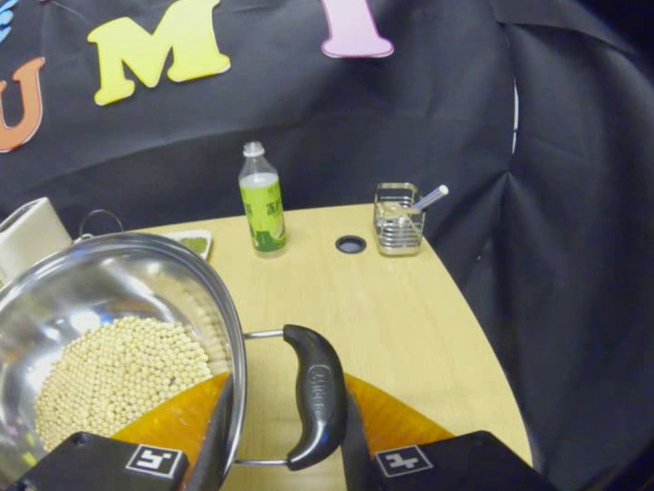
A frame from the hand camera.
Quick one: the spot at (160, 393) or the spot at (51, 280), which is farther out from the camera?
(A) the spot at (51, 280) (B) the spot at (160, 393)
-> A
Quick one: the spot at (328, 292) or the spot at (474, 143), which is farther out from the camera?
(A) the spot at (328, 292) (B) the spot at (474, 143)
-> B
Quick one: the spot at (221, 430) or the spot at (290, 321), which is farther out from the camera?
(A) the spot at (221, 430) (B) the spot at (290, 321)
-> B
